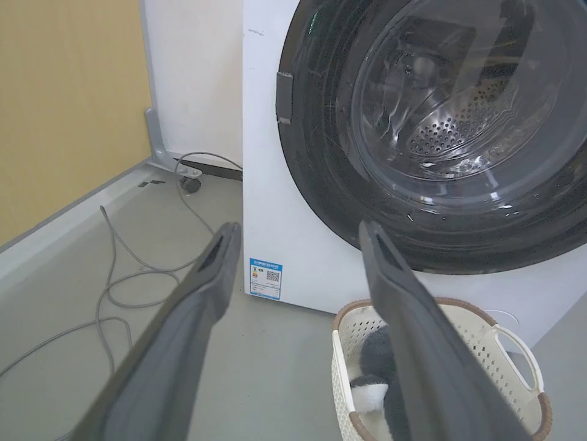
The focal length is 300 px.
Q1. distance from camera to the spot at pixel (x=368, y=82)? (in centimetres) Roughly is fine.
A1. The camera is 40 centimetres from the spot at pixel (x=368, y=82).

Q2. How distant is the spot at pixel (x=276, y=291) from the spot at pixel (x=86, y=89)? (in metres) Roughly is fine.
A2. Close to 0.72 metres.

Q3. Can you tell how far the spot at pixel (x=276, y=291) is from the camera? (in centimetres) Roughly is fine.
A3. Maybe 65 centimetres.

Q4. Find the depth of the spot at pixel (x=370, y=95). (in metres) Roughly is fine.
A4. Depth: 0.41 metres.

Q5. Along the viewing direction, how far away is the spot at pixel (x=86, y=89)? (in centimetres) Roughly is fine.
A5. Approximately 78 centimetres.

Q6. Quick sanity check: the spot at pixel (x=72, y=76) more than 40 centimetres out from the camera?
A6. yes

